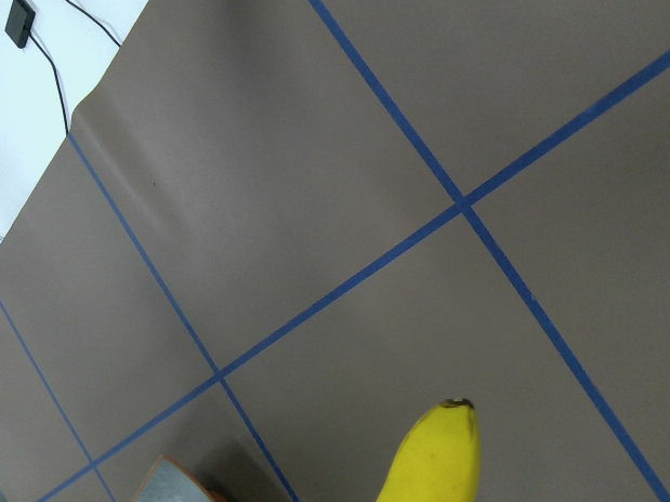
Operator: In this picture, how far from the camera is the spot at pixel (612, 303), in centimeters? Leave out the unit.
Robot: 40.9
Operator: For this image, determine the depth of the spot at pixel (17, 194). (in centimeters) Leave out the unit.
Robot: 98.8
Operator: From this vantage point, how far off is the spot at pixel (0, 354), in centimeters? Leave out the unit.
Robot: 95.5
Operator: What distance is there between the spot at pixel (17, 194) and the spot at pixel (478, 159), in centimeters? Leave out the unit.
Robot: 93.3
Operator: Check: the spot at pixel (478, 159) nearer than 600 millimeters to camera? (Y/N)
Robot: Y
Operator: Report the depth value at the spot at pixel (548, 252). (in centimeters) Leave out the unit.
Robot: 42.5
